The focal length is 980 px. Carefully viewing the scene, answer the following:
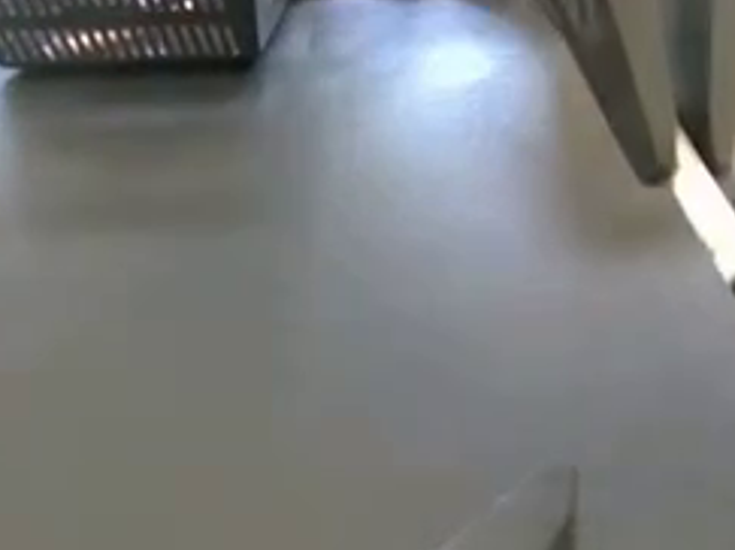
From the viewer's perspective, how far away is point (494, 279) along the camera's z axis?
0.337m

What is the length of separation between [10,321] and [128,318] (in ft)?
0.132

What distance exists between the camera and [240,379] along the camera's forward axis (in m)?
0.317

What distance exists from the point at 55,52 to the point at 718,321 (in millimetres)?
348

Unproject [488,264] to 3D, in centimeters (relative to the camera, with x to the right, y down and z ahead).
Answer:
(4.3, -0.4, 34.4)

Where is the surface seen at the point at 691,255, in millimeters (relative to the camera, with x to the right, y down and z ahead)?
(113, -7, 331)

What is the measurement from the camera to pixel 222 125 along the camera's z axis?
453mm

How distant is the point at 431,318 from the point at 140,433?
95mm

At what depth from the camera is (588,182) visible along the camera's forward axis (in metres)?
0.377

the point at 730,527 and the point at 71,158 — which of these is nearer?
the point at 730,527

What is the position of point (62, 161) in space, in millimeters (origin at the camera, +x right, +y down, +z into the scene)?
(-124, -46, 446)

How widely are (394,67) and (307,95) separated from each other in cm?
4.5

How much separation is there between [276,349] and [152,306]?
2.13 inches

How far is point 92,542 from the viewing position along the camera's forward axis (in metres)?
0.273

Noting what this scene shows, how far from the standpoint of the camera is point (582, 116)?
41.9 centimetres

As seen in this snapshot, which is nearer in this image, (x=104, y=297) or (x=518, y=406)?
(x=518, y=406)

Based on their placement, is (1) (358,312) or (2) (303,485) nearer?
(2) (303,485)

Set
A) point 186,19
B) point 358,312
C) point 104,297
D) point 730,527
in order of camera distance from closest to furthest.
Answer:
1. point 730,527
2. point 358,312
3. point 104,297
4. point 186,19

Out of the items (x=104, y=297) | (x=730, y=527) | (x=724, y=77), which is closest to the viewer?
(x=724, y=77)

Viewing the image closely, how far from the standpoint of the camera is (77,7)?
1.601 ft

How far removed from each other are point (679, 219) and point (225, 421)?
174 mm

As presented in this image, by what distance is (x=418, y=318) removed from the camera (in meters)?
0.326

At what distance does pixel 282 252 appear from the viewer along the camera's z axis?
1.210ft
